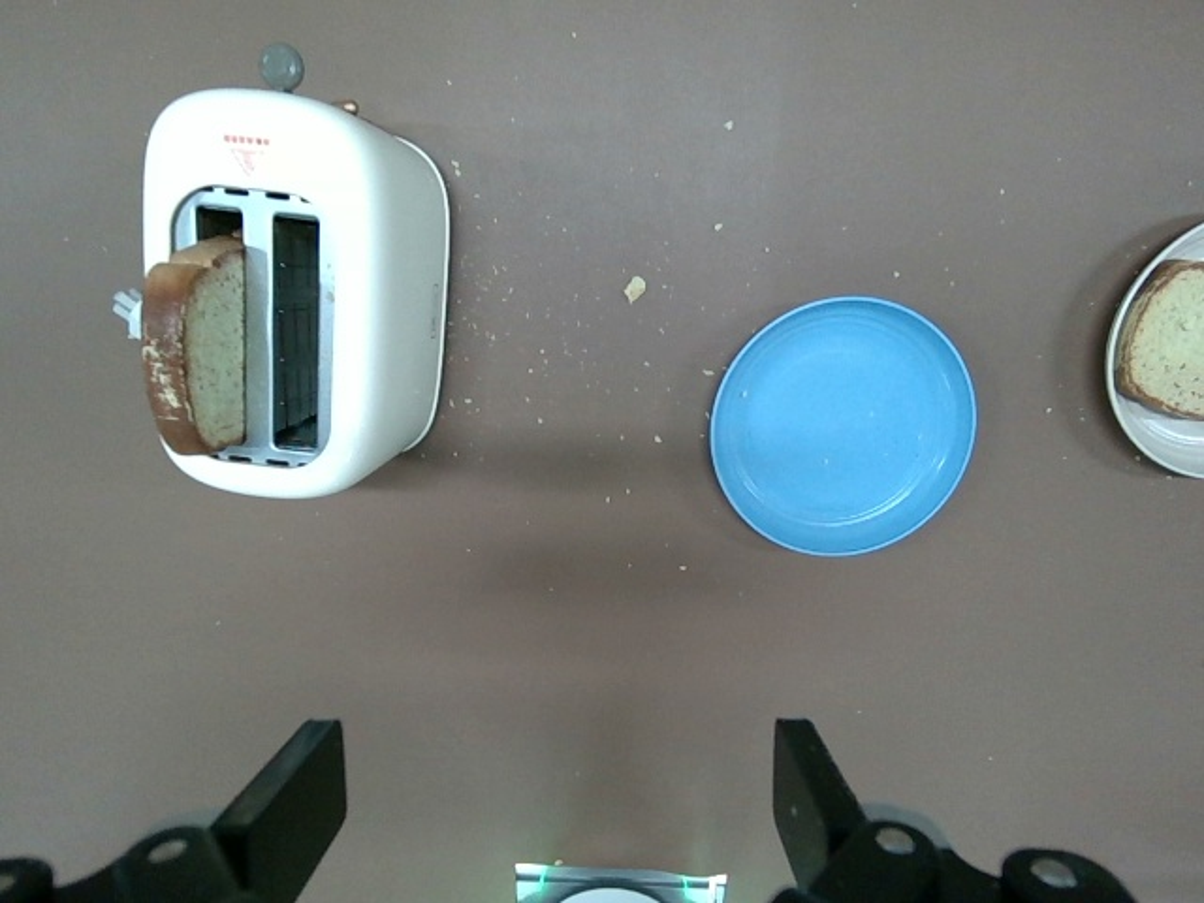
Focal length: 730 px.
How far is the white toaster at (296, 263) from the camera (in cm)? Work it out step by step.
Physical span ≈ 21.5 cm
Edges: (296, 96), (296, 497)
Span in the image = 497 − 96 = 401 px
Depth = focal length × physical span ÷ span in the image = 730 × 21.5 ÷ 401 = 39.1 cm
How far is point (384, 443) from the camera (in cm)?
45.2
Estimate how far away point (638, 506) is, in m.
0.59
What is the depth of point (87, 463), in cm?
58.7
